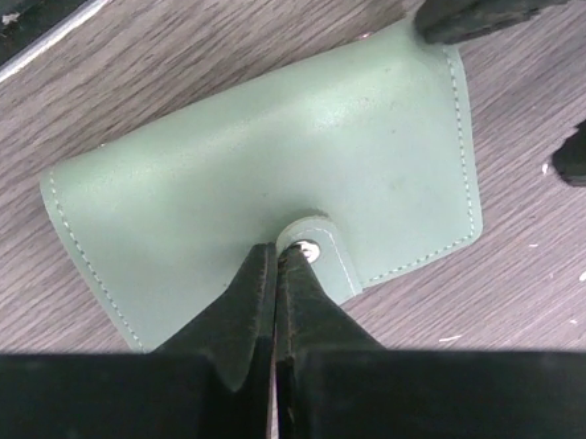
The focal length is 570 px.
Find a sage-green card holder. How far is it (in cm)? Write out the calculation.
Location: (318, 160)
Opposite edges: (83, 276), (470, 121)
Size in the image = sqrt((470 - 83)**2 + (276 - 121)**2) = 417 px
Real size ~ 10.4 cm
Distance from the camera = focal length * real size / size in the image = 570 * 10.4 / 417 = 14.2 cm
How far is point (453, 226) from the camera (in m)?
0.161
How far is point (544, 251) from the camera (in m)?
0.216
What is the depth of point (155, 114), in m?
0.150
